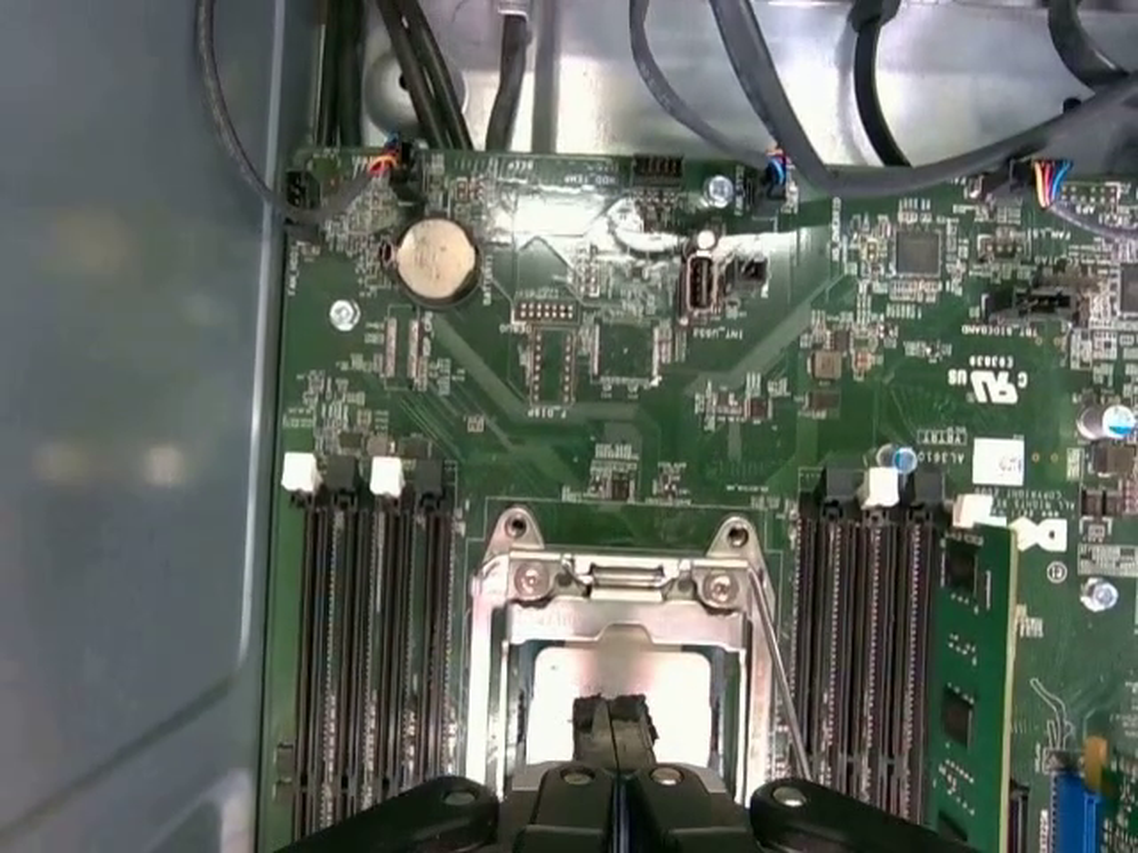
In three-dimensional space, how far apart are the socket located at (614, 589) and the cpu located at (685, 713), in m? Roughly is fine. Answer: 0.03 metres
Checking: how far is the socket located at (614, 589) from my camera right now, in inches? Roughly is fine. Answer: 7 inches
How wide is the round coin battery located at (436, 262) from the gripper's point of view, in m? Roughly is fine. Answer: 0.02 metres
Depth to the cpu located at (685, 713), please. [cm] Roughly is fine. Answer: 17 centimetres
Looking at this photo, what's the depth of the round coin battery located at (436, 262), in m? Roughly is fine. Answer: 0.17 metres
